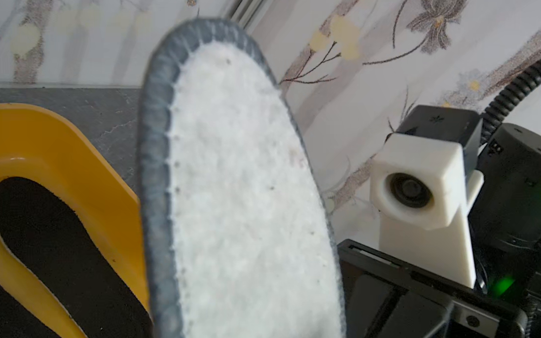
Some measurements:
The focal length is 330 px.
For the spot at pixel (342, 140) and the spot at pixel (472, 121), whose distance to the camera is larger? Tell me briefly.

That would be the spot at pixel (342, 140).

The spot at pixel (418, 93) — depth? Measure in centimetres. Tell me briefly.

Looks like 68.7 cm.

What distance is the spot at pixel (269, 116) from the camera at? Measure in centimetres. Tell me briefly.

Roughly 9.1 cm from the viewpoint.

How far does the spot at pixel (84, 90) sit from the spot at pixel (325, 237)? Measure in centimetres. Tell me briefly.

It's about 56.1 cm.

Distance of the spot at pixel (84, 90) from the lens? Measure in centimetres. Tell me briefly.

Roughly 54.6 cm.

